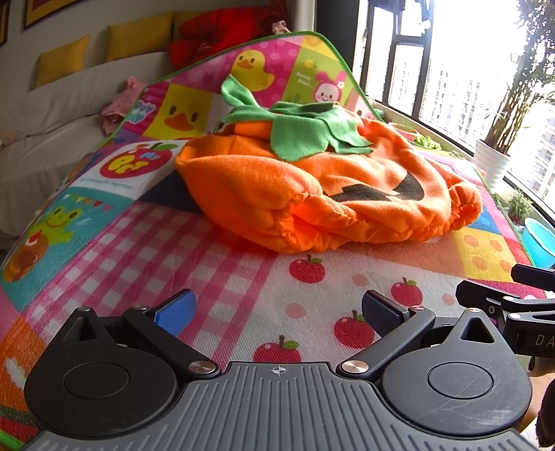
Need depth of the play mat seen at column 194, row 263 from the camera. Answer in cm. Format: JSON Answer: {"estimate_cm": 21}
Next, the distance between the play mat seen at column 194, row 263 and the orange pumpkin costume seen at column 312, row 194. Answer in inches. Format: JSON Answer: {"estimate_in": 4}
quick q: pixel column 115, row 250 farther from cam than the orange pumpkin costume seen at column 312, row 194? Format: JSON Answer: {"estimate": true}
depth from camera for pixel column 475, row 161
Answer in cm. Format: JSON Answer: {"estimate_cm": 134}
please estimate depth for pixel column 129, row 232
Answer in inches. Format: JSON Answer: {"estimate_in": 9}
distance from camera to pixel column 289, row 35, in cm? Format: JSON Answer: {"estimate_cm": 53}
